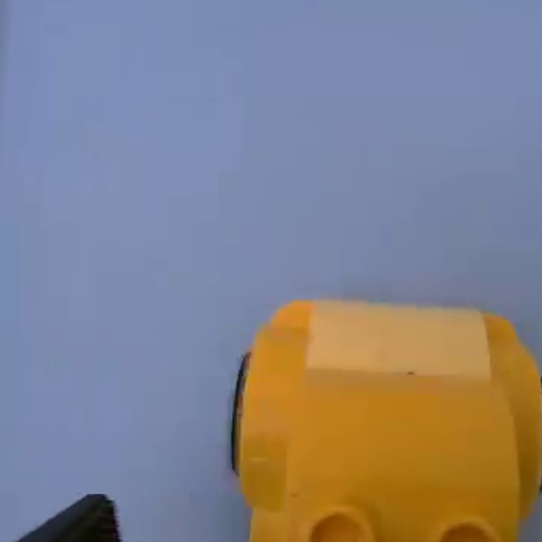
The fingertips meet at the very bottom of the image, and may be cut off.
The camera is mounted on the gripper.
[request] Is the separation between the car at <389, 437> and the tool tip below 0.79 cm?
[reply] no
